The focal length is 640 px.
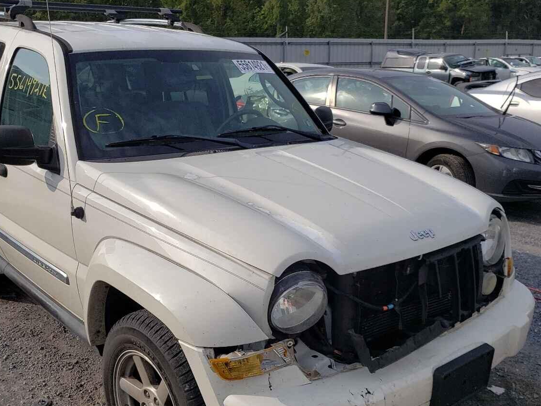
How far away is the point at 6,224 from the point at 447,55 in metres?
22.9

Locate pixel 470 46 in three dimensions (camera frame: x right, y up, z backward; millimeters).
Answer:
(13126, 10231, -43613)

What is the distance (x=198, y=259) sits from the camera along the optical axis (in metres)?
2.54

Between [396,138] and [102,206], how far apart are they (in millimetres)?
5628

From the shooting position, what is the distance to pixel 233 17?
71.4 metres

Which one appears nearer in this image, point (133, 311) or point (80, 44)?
point (133, 311)

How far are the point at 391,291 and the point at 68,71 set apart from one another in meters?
2.04

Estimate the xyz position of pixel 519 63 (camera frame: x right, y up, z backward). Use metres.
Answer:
(11.74, 6.55, -31.51)

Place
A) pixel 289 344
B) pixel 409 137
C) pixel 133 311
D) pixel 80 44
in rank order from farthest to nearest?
pixel 409 137
pixel 80 44
pixel 133 311
pixel 289 344

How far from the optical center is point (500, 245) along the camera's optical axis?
3.36m

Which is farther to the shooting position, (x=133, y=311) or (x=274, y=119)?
(x=274, y=119)

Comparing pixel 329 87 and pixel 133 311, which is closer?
pixel 133 311

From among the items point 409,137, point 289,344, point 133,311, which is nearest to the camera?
point 289,344

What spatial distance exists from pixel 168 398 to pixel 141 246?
2.13ft

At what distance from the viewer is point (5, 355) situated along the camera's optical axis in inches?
161

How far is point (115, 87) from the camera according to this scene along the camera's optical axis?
138 inches

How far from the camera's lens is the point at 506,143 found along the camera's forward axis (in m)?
7.44

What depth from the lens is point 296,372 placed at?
2.41 meters

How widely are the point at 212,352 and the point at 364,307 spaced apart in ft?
2.15

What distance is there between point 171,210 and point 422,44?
4054 cm

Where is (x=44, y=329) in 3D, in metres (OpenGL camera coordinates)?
(-1.61, -0.90, -4.47)

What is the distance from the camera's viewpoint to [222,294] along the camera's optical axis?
2403mm

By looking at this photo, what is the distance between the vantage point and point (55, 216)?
333 centimetres
